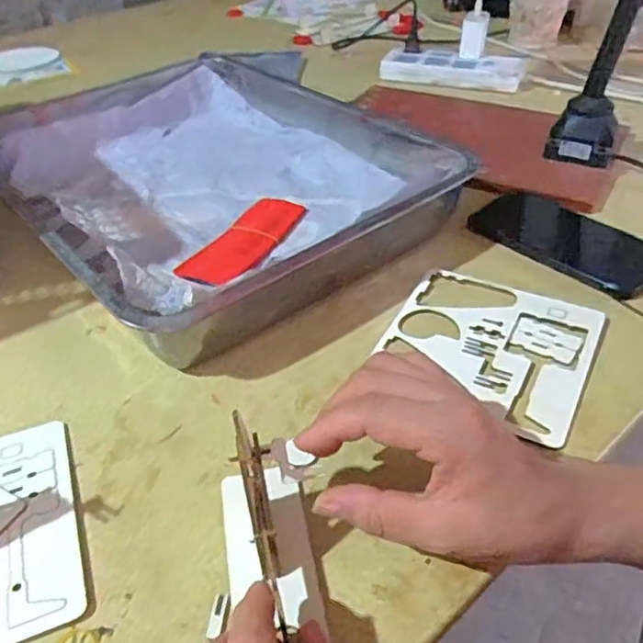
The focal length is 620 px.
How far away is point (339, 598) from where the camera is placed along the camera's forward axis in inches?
12.59

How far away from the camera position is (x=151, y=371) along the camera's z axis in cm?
45.1

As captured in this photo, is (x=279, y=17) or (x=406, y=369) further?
(x=279, y=17)

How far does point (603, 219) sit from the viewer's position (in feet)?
1.90

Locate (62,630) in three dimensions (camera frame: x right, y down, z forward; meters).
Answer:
(-0.130, 0.155, 0.310)

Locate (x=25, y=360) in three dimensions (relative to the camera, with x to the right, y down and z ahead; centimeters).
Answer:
(-22.5, 3.0, 47.1)

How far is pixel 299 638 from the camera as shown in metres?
0.28

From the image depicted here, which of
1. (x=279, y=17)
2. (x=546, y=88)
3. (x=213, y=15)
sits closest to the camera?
(x=546, y=88)

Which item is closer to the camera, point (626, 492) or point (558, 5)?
point (626, 492)

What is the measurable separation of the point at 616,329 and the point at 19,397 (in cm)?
44.0

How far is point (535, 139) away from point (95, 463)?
635 mm

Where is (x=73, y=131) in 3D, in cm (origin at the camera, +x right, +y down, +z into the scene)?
(-28.0, -21.4, 70.1)

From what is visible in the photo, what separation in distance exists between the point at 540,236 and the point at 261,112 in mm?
374

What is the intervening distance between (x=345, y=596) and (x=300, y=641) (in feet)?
0.14

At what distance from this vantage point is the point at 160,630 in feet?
1.02

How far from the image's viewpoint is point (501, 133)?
0.78 meters

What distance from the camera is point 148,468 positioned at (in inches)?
15.22

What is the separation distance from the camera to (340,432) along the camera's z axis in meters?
0.30

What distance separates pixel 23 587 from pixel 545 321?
38.6 cm

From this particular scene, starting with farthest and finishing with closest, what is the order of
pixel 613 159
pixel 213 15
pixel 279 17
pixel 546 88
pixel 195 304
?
pixel 213 15 → pixel 279 17 → pixel 546 88 → pixel 613 159 → pixel 195 304

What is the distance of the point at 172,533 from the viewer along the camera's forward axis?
0.35 m

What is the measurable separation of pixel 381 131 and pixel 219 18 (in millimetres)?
828

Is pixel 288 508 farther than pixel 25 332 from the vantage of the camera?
No
